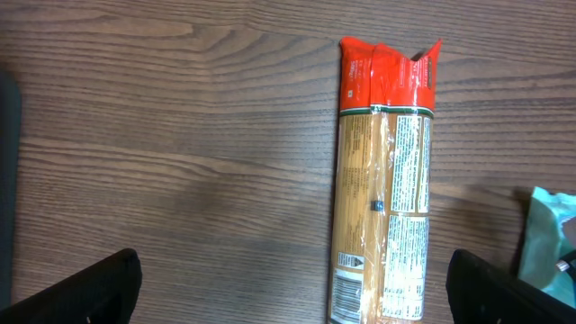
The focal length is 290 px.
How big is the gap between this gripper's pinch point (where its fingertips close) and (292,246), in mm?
183

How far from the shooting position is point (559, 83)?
274 millimetres

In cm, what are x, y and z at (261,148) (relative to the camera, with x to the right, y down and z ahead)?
(-2.7, -1.4, 27.4)

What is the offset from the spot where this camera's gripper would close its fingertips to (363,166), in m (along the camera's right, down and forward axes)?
(0.059, -0.031, 0.138)

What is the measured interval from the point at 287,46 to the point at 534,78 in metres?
0.23

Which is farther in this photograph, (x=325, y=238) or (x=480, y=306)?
(x=325, y=238)

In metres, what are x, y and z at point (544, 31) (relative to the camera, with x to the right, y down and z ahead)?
(0.241, -0.124, 0.274)

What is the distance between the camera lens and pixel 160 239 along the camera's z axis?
0.27 metres

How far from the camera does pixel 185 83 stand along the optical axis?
275 millimetres

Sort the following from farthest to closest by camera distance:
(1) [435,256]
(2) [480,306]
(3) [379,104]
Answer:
(1) [435,256]
(3) [379,104]
(2) [480,306]

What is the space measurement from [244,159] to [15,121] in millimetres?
218

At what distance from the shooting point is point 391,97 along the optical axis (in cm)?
23.3

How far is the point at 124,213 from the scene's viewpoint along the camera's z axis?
274mm

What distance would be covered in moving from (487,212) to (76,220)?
0.39 m

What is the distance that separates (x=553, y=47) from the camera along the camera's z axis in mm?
274

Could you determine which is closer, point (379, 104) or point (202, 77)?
point (379, 104)

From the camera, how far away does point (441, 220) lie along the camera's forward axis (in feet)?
0.89

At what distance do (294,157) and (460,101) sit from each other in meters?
0.17

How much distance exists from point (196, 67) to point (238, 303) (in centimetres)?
22.5

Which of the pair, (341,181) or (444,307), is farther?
(341,181)

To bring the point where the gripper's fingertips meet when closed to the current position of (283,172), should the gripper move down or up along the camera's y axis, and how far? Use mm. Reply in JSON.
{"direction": "up", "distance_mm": 25}

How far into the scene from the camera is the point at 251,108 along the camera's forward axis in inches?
10.79

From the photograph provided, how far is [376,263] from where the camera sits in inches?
9.01

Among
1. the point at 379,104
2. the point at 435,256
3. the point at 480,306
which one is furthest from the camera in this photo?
the point at 435,256

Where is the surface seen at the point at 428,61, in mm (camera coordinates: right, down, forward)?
(116, -84, 242)

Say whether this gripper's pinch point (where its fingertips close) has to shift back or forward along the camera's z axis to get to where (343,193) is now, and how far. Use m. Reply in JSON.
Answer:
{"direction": "forward", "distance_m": 0.149}

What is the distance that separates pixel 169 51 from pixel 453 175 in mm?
292
